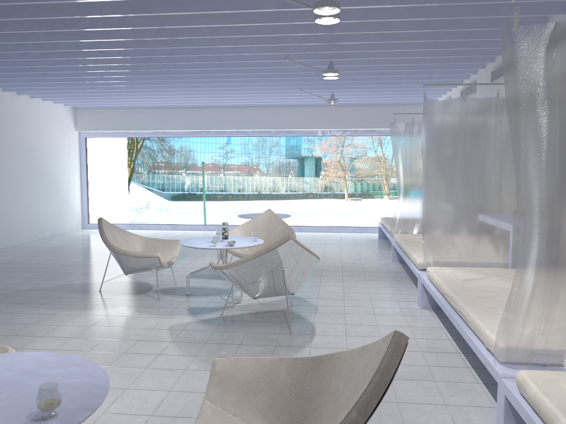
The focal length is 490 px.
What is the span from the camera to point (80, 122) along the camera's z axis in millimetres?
9840

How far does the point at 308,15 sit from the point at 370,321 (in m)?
2.57

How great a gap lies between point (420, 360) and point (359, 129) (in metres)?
6.70

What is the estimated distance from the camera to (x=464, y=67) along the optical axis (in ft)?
19.5

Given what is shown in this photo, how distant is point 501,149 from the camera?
4240 mm

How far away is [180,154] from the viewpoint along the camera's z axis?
37.7 feet

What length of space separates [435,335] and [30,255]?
19.2 ft

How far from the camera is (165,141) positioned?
11504 millimetres

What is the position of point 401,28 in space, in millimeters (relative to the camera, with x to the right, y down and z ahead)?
(1045, -1620, 4320)

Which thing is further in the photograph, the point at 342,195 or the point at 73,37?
the point at 342,195

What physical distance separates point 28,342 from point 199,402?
5.40 ft

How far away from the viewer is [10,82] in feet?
22.8

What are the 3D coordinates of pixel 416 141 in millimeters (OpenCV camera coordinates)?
(1757, -927, 6451)

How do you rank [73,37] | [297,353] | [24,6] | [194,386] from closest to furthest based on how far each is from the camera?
1. [194,386]
2. [297,353]
3. [24,6]
4. [73,37]

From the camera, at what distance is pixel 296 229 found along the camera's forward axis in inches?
382

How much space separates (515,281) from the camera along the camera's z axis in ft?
7.35

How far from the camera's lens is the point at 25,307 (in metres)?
4.41

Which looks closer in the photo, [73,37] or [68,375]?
[68,375]

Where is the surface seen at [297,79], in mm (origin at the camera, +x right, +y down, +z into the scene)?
(197, -1862, 6866)

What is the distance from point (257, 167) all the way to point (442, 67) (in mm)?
5957

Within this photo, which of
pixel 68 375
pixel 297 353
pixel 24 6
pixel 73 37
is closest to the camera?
pixel 68 375

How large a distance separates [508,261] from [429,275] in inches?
31.0
